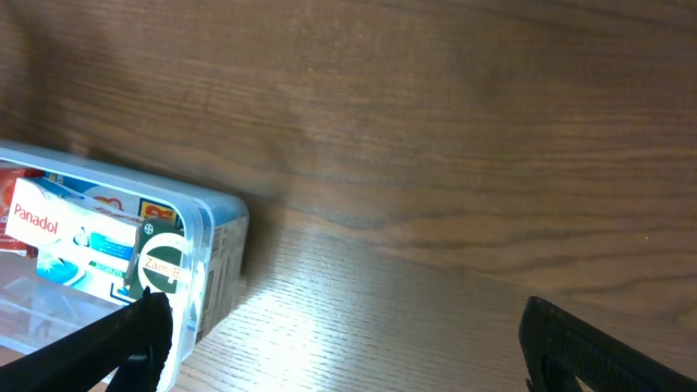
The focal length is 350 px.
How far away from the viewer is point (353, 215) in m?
0.29

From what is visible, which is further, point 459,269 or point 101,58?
point 101,58

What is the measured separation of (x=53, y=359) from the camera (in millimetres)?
60

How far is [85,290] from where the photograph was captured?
1.043 ft

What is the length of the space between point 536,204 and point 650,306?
10.8cm

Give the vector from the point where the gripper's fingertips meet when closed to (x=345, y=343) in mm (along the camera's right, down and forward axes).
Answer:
(1, 93, 207)

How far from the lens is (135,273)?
0.28 metres

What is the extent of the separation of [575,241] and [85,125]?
44.6cm

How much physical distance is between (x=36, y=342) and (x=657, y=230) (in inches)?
19.16

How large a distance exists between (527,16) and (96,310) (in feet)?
1.46

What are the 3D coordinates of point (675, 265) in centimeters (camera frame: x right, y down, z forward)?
(23.6, 5.0, 25.0)

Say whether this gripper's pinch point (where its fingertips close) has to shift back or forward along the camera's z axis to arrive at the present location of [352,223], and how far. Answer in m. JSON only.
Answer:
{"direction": "forward", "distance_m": 0.200}

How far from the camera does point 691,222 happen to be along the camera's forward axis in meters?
0.25

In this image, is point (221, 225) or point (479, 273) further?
point (479, 273)

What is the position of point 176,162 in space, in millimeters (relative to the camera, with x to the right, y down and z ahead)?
(-155, -29, 324)

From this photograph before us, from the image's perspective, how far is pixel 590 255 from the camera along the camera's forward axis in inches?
10.24

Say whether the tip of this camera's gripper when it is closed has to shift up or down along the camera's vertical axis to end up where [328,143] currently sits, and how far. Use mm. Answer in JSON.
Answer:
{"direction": "up", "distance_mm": 78}

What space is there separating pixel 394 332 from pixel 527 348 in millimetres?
213

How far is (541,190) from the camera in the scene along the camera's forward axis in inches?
10.40

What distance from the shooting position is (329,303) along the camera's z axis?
0.30m

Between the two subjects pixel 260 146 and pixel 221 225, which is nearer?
pixel 221 225

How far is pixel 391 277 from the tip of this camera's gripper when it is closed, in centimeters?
20.3

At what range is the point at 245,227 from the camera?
0.960 feet

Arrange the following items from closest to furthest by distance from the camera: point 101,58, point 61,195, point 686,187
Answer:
1. point 686,187
2. point 61,195
3. point 101,58

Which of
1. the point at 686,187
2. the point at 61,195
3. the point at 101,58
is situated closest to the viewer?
the point at 686,187

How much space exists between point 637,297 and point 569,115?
14.2cm

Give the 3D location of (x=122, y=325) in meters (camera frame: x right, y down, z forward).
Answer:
(-0.048, 0.028, 0.075)
